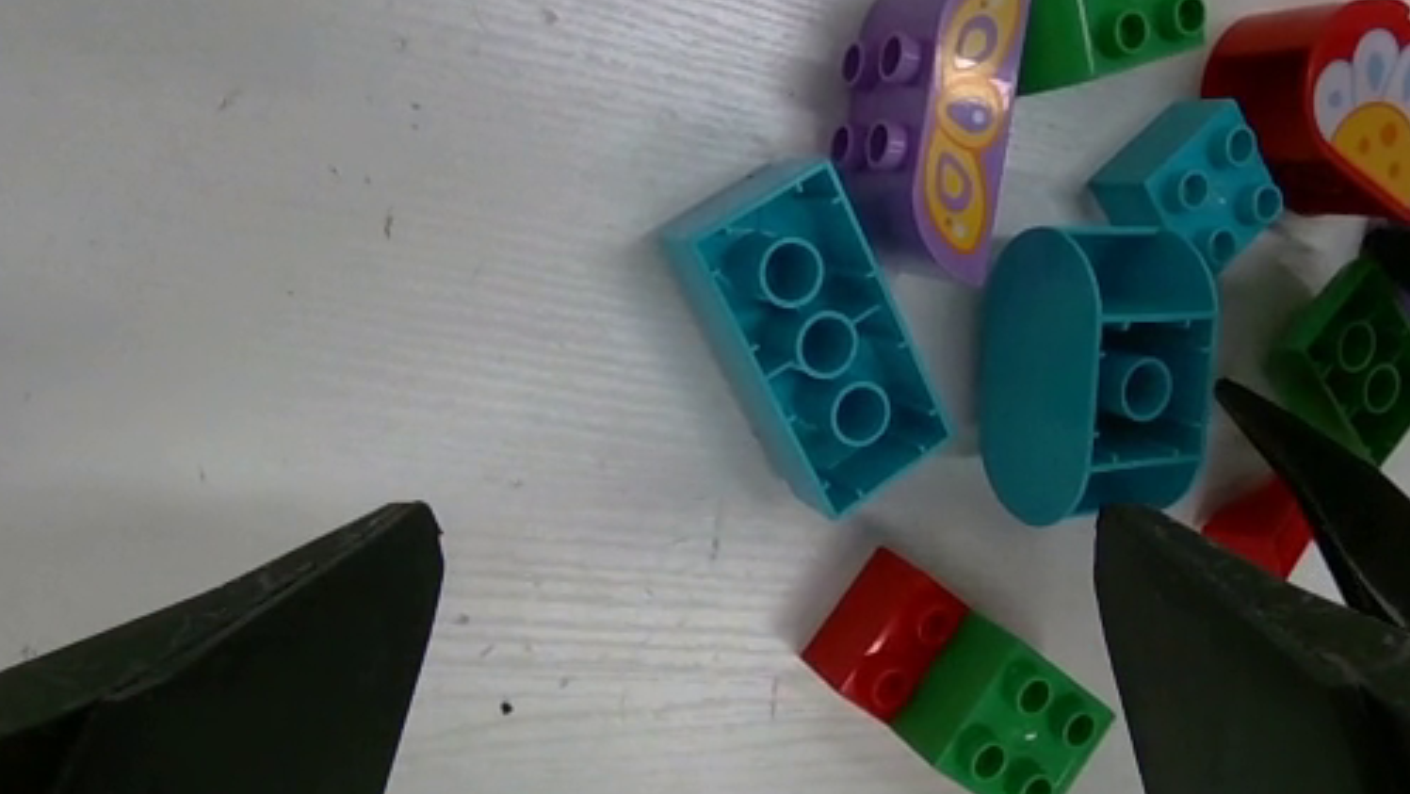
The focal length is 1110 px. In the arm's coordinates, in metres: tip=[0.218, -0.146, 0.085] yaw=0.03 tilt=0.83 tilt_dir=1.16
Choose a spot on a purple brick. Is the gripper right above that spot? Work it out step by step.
Purple brick: at (936, 57)
Where the gripper would land: (607, 431)
Error right in the picture ~ 0.053 m
Error up in the picture ~ 0.069 m
Picture right, in the arm's axes = (cos(yaw), sin(yaw)) = (cos(0.03), sin(0.03)) = (1.000, 0.030)
Picture up, in the arm's axes = (-sin(yaw), cos(yaw)) = (-0.030, 1.000)
Move = error right * picture right + error up * picture up = 0.053 * (1.000, 0.030) + 0.069 * (-0.030, 1.000) = (0.051, 0.071) m
Target = tip + move = (0.218, -0.146) + (0.051, 0.071) = (0.269, -0.075) m
Length of the move = sqrt(0.051**2 + 0.071**2) = 0.087 m
Lined up (within 0.02 m)? 0.087 >= 0.02, so no
